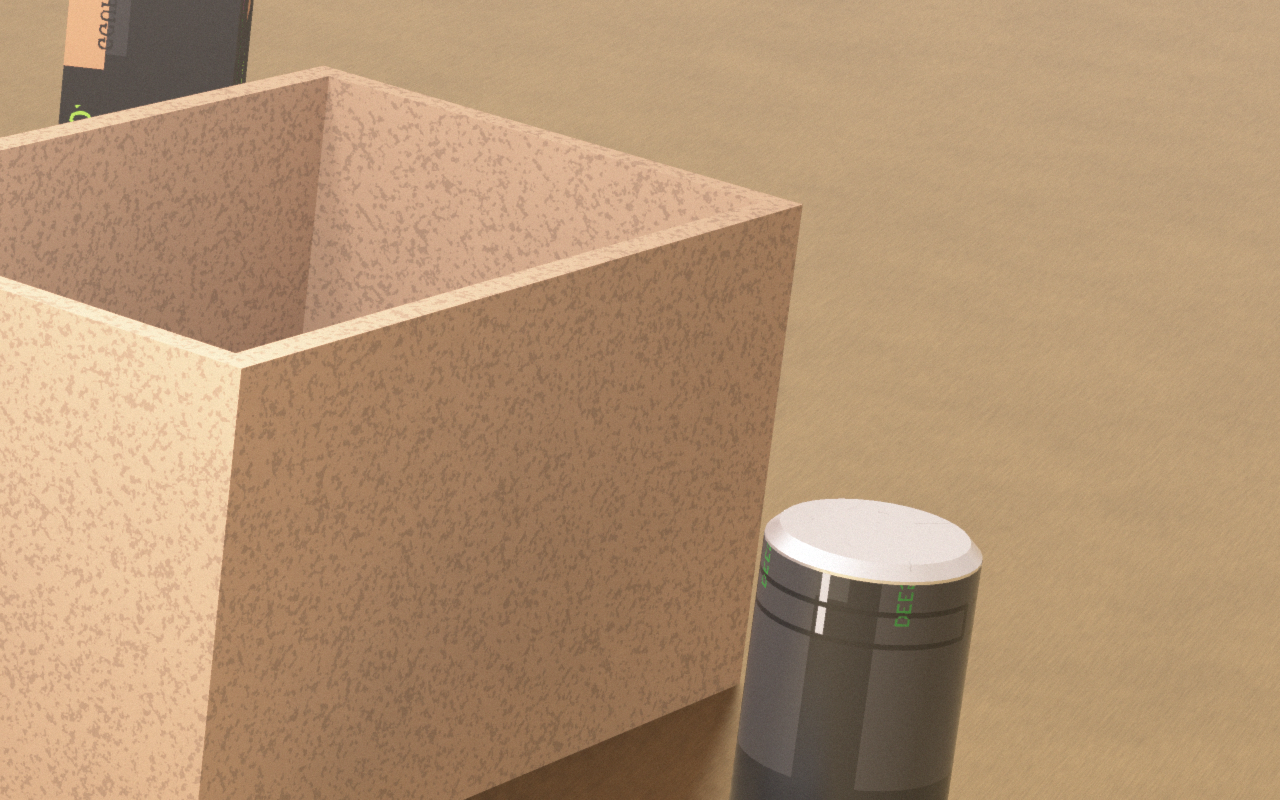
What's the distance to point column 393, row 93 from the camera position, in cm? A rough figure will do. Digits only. 185
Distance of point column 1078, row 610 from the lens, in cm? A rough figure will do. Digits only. 194
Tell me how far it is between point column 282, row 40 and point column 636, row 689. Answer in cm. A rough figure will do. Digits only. 90
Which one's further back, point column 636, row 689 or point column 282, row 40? point column 282, row 40
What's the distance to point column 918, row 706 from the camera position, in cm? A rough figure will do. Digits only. 160
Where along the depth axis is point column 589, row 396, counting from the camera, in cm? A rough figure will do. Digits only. 169
